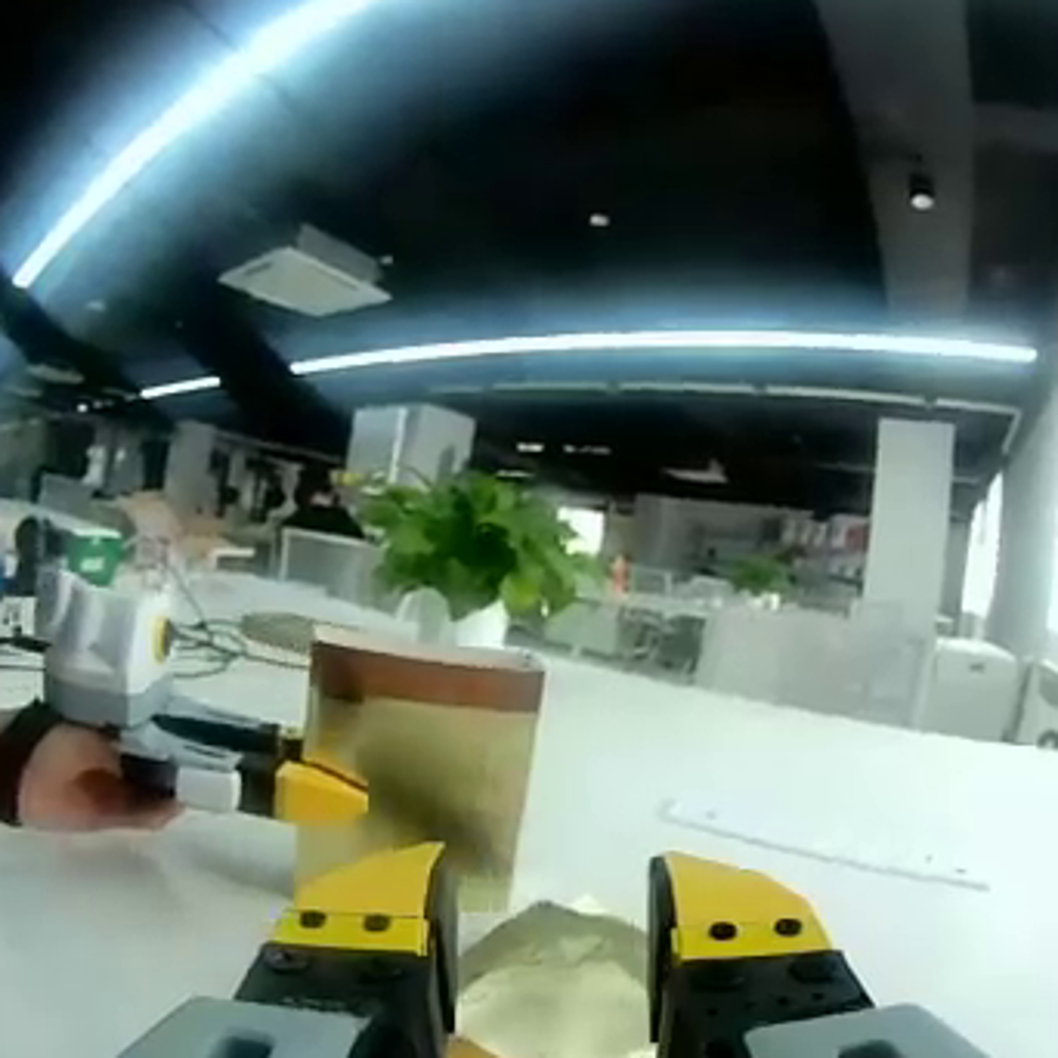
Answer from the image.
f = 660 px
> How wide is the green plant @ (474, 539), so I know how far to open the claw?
26.9 centimetres.
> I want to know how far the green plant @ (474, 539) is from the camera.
92.9 centimetres.
